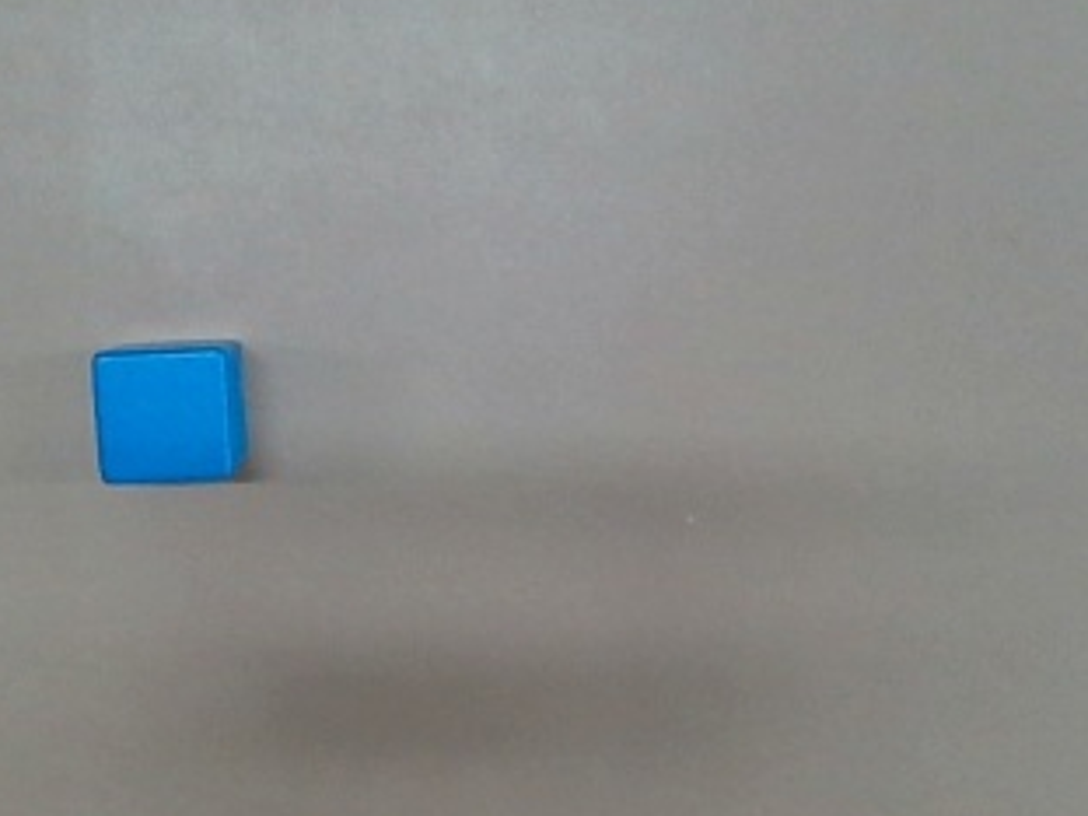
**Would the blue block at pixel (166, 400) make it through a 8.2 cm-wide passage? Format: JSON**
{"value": true}

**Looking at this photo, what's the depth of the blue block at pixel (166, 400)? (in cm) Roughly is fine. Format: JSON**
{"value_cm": 51}

